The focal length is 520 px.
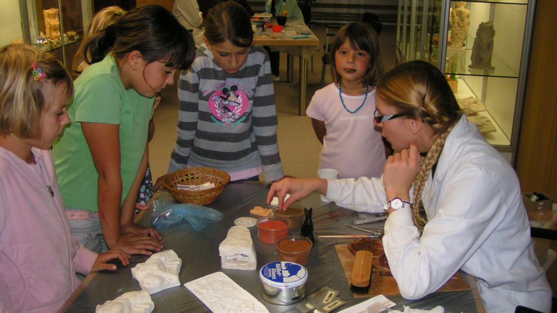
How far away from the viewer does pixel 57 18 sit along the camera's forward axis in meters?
4.53

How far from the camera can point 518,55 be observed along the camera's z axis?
141 inches

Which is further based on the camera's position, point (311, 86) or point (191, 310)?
point (311, 86)

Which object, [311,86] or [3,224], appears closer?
[3,224]

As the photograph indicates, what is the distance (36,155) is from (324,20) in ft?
37.6

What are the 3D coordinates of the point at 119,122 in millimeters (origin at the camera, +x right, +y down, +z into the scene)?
(-544, -116, 1782)

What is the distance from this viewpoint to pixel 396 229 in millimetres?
1520

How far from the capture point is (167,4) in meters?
8.16

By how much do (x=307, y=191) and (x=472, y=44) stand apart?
8.20 ft

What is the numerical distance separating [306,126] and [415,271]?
4456mm

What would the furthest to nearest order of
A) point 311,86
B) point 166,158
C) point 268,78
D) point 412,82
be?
point 311,86 > point 166,158 > point 268,78 > point 412,82

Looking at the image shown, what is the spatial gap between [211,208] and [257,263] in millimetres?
458

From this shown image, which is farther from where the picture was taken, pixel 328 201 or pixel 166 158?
pixel 166 158

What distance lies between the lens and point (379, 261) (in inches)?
62.1

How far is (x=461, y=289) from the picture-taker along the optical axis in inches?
57.7

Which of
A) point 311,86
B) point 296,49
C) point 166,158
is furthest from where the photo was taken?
point 311,86

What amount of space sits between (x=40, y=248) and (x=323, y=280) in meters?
0.83

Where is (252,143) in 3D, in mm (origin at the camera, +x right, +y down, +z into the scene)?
(-132, -67, 2633)

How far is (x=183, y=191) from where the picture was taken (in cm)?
200

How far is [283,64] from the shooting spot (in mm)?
9141

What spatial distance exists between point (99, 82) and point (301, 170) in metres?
2.99

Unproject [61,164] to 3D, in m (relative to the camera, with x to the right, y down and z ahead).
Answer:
(-0.81, 0.03, 1.93)

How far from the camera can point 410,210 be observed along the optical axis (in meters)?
1.59
